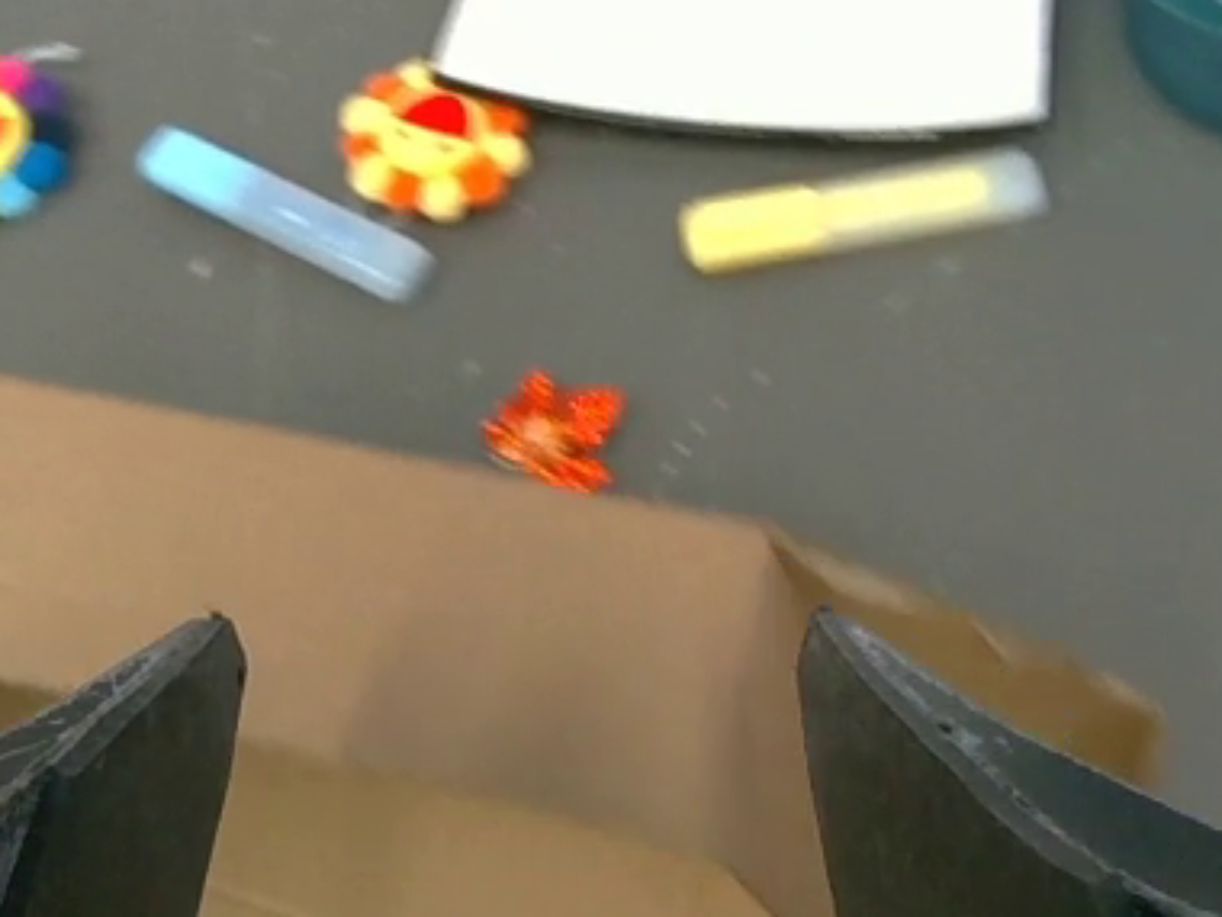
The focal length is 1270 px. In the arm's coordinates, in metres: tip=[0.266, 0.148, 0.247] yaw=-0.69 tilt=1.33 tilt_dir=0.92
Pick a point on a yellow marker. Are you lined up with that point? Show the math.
Yellow marker: pixel (766, 226)
Where the gripper would land, going straight down: (574, 750)
Gap right in the picture ≈ 0.047 m
Gap up in the picture ≈ 0.211 m
Picture right, in the arm's axes = (cos(yaw), sin(yaw)) = (cos(-0.69), sin(-0.69)) = (0.771, -0.637)
Picture up, in the arm's axes = (-sin(yaw), cos(yaw)) = (0.637, 0.771)
Move = gap right × picture right + gap up × picture up = 0.047 × (0.771, -0.637) + 0.211 × (0.637, 0.771) = (0.171, 0.133) m
Goal = tip + move = (0.266, 0.148) + (0.171, 0.133) = (0.437, 0.281) m
Distance to move = √(0.171² + 0.133²) = 0.217 m
Lined up (within 0.02 m)? 0.217 ≥ 0.02, so no
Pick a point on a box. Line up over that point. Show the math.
Box: pixel (519, 860)
Where the gripper would land, going straight down: (574, 750)
Gap right in the picture ≈ -0.039 m
Gap up in the picture ≈ 0.012 m (measured parallel to the ground, though from here the point appears below the landing spot)
Picture right, in the arm's axes = (cos(yaw), sin(yaw)) = (cos(-0.69), sin(-0.69)) = (0.771, -0.637)
Picture up, in the arm's axes = (-sin(yaw), cos(yaw)) = (0.637, 0.771)
Move = gap right × picture right + gap up × picture up = -0.039 × (0.771, -0.637) + 0.012 × (0.637, 0.771) = (-0.022, 0.034) m
Goal = tip + move = (0.266, 0.148) + (-0.022, 0.034) = (0.244, 0.182) m
Distance to move = √((-0.022)² + 0.034²) = 0.040 m
Lined up before the move (within 0.02 m)? 0.040 ≥ 0.02, so no
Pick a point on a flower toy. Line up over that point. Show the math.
Flower toy: pixel (432, 152)
Where the gripper would land, going straight down: (574, 750)
Gap right in the picture ≈ -0.066 m
Gap up in the picture ≈ 0.250 m
Picture right, in the arm's axes = (cos(yaw), sin(yaw)) = (cos(-0.69), sin(-0.69)) = (0.771, -0.637)
Picture up, in the arm's axes = (-sin(yaw), cos(yaw)) = (0.637, 0.771)
Move = gap right × picture right + gap up × picture up = -0.066 × (0.771, -0.637) + 0.250 × (0.637, 0.771) = (0.108, 0.235) m
Goal = tip + move = (0.266, 0.148) + (0.108, 0.235) = (0.374, 0.383) m
Distance to move = √(0.108² + 0.235²) = 0.259 m
Lined up before the move (within 0.02 m)? 0.259 ≥ 0.02, so no
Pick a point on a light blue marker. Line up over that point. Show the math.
Light blue marker: pixel (332, 236)
Where the gripper would land, going straight down: (574, 750)
Gap right in the picture ≈ -0.102 m
Gap up in the picture ≈ 0.223 m
Picture right, in the arm's axes = (cos(yaw), sin(yaw)) = (cos(-0.69), sin(-0.69)) = (0.771, -0.637)
Picture up, in the arm's axes = (-sin(yaw), cos(yaw)) = (0.637, 0.771)
Move = gap right × picture right + gap up × picture up = -0.102 × (0.771, -0.637) + 0.223 × (0.637, 0.771) = (0.063, 0.237) m
Goal = tip + move = (0.266, 0.148) + (0.063, 0.237) = (0.329, 0.385) m
Distance to move = √(0.063² + 0.237²) = 0.245 m
Lined up before the move (within 0.02 m)? 0.245 ≥ 0.02, so no
